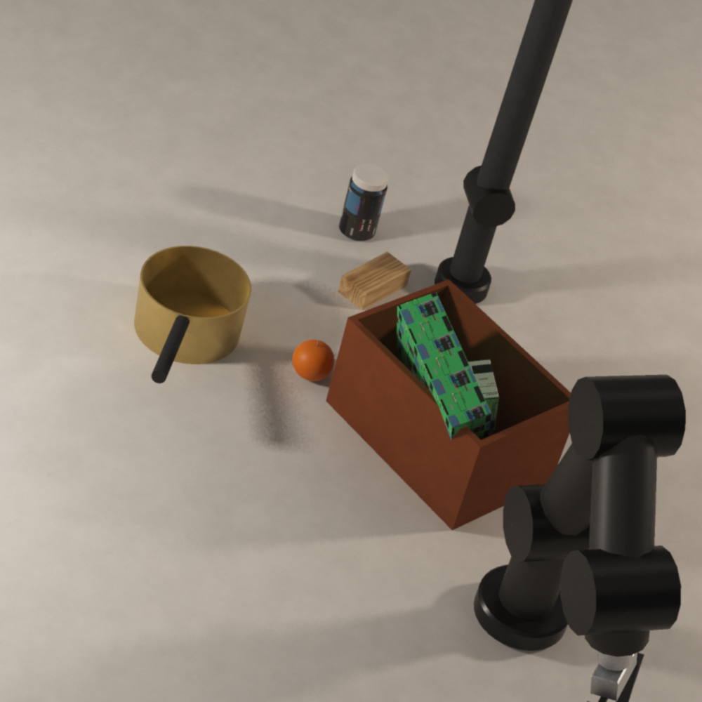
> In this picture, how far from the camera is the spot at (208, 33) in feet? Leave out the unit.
12.2
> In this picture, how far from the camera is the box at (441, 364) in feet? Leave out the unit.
9.3
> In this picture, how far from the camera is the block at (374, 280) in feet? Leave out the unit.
10.6
